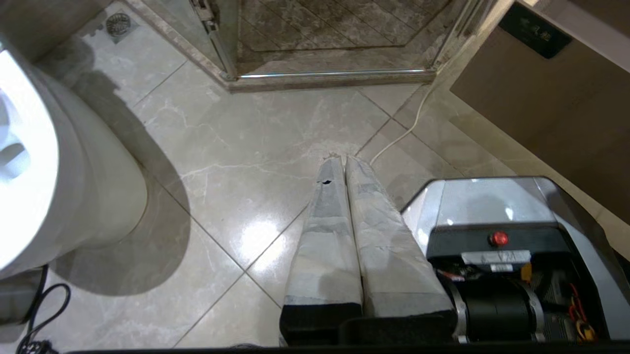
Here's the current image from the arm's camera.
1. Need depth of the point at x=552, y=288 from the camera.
647 mm.
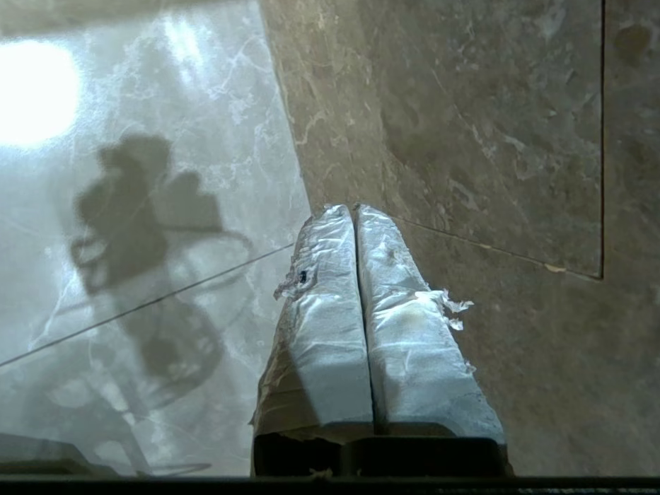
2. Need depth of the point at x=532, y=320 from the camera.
389 mm.
